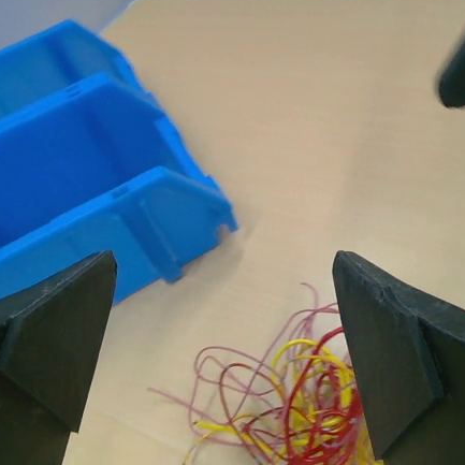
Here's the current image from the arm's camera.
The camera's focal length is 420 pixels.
The blue bin at (85, 172) lies at roughly 40.5 centimeters from the camera.
For alignment with the blue bin at (85, 172), the direction of travel is left.
